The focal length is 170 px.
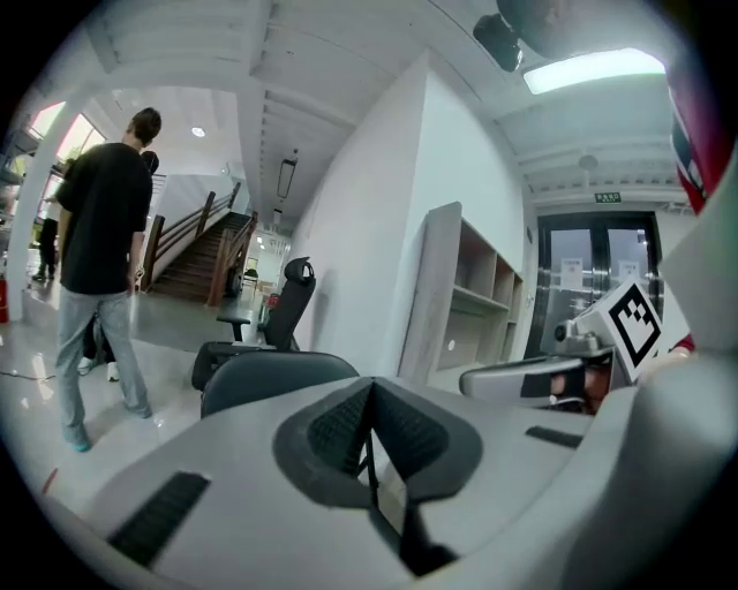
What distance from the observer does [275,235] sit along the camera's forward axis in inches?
164.31

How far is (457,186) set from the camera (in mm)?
638

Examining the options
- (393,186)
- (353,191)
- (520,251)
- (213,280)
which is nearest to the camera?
(393,186)

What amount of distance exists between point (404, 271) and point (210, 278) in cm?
358.6

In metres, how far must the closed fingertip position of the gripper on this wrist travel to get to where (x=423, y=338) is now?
0.423

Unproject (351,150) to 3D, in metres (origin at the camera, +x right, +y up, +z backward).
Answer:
(-0.184, 1.376, -1.378)

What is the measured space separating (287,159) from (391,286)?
2.497m

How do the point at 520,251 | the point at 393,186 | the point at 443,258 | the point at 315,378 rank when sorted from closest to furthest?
the point at 315,378 → the point at 443,258 → the point at 393,186 → the point at 520,251

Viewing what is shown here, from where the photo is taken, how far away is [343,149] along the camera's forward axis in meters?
1.741

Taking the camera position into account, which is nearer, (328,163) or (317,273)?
(317,273)

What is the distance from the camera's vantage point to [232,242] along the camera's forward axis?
2.652 m

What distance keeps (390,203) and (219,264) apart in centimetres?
288.7

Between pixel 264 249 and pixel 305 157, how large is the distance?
2.835 metres

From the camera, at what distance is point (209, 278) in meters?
2.477

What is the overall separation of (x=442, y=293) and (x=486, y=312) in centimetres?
56.7

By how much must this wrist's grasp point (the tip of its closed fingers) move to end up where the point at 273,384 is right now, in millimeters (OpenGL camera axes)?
(-235, -159, -242)

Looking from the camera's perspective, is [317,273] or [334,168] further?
[334,168]

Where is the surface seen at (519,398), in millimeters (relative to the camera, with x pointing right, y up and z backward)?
(112, -79, -95)

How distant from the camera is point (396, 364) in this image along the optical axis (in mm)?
547

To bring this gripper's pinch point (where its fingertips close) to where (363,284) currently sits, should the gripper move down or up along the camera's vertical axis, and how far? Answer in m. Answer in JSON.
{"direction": "up", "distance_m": 0.094}

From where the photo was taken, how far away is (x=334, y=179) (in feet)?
5.412

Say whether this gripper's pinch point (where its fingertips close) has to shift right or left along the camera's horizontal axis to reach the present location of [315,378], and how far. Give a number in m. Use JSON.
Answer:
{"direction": "left", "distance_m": 0.148}

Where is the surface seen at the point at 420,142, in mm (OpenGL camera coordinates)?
(188, 574, -519)

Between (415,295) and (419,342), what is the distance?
150 mm

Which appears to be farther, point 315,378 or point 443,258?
point 443,258

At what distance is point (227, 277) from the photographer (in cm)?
319.7

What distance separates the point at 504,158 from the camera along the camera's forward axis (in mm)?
1001
